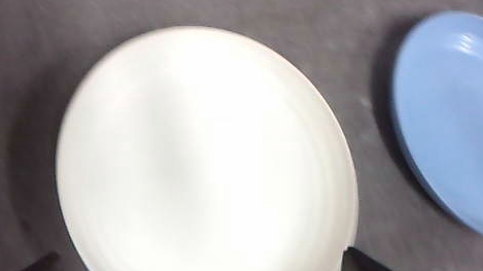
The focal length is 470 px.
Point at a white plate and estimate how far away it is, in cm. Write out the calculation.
Position in the image: (207, 182)
Edge pixels: (57, 186), (356, 186)
Apparent size = 356 - 57 = 299 px
Actual size ≈ 20.2 cm
Depth = focal length * actual size / apparent size = 470 * 20.2 / 299 = 31.8 cm
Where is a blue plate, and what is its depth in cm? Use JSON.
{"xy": [470, 124], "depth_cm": 41.1}
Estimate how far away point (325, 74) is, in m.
0.39
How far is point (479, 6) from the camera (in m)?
0.47
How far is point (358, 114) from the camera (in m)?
0.38
